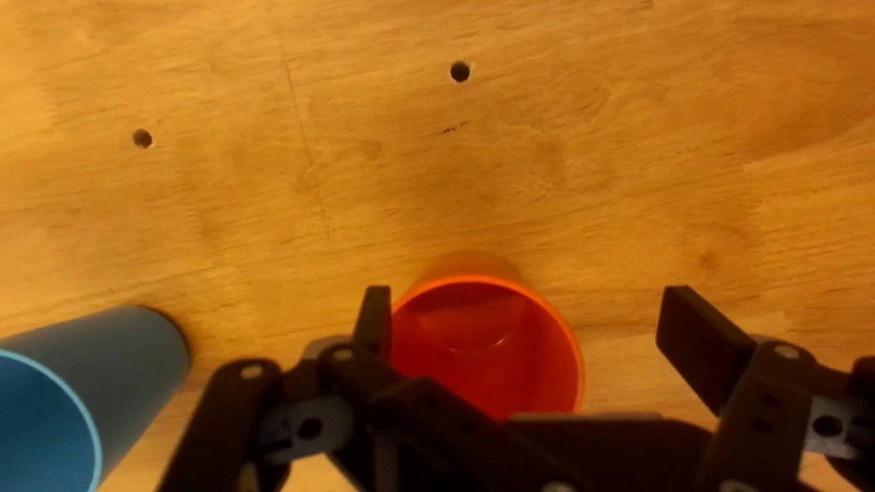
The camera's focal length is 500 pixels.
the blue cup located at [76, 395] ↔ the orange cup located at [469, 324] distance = 6.6in
